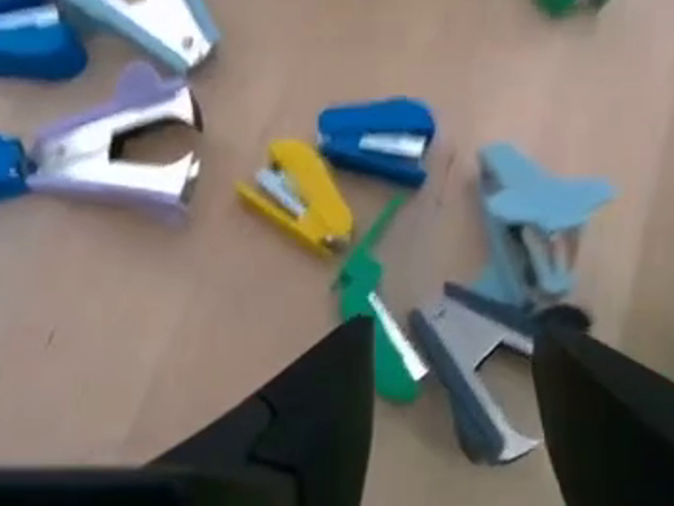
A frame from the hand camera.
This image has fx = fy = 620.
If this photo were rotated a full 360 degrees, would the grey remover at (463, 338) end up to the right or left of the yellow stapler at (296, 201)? Right.
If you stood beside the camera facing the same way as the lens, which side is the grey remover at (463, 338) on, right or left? Right.
